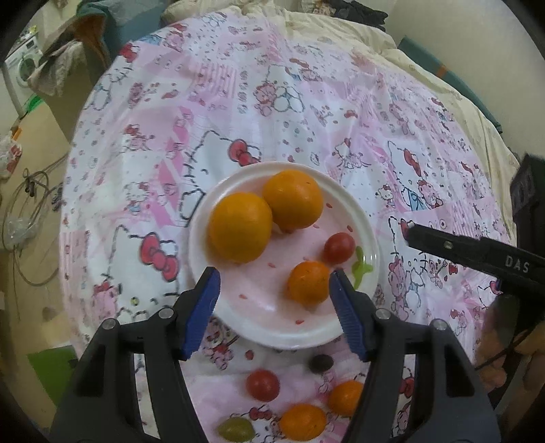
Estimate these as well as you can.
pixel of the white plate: (235, 308)
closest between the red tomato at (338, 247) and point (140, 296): point (140, 296)
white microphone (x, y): not in view
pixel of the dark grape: (321, 363)
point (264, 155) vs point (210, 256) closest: point (210, 256)
